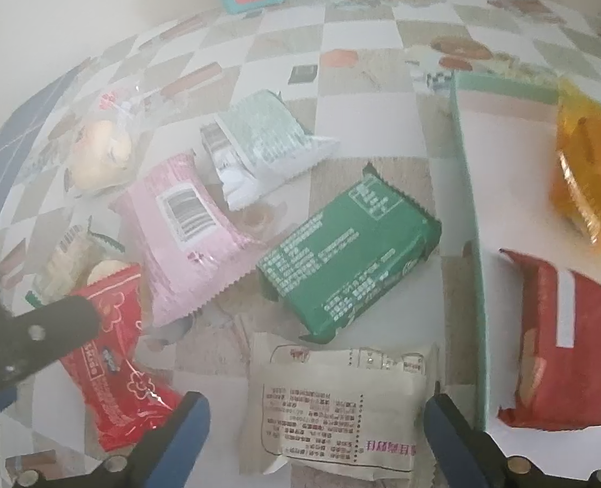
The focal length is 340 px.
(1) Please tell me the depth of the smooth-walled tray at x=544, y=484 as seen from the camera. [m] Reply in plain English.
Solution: About 0.048 m from the camera.
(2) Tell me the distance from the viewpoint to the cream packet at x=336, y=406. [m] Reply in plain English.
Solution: 0.116 m, roughly.
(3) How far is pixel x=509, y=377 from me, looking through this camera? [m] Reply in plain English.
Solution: Roughly 0.118 m.
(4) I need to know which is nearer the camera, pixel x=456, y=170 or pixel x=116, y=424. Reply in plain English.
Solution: It's pixel x=116, y=424.
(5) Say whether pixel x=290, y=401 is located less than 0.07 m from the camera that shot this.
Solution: No.
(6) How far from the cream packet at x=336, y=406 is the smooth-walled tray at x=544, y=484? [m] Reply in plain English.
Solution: 0.082 m or so.
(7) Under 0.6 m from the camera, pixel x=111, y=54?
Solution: Yes.
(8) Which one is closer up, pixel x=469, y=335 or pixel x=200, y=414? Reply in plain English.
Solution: I'd say pixel x=200, y=414.
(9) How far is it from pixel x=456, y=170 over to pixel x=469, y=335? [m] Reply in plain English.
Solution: My estimate is 0.093 m.
